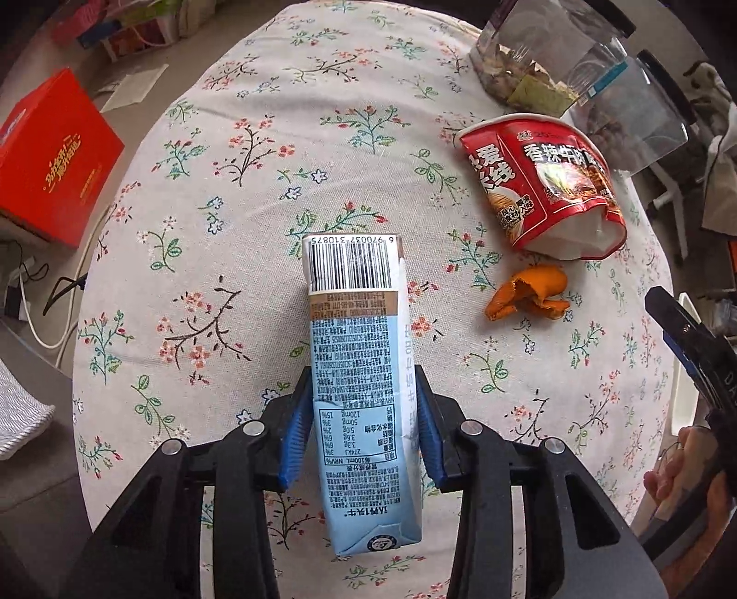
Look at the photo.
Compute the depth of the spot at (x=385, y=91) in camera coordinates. Seen from the camera, the spot at (x=385, y=91) lies at a depth of 16.8 cm.
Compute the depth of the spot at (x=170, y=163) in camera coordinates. Seen from the camera, the spot at (x=170, y=163) lies at a depth of 13.8 cm.
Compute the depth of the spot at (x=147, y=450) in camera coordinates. Seen from the camera, the spot at (x=147, y=450) lies at a depth of 11.3 cm.
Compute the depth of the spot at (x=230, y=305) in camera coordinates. Seen from the camera, the spot at (x=230, y=305) lies at a depth of 13.4 cm.
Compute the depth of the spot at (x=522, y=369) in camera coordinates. Seen from the camera, the spot at (x=522, y=369) lies at a depth of 15.5 cm.
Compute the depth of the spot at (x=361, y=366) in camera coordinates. Seen from the camera, the spot at (x=361, y=366) lies at a depth of 8.8 cm.
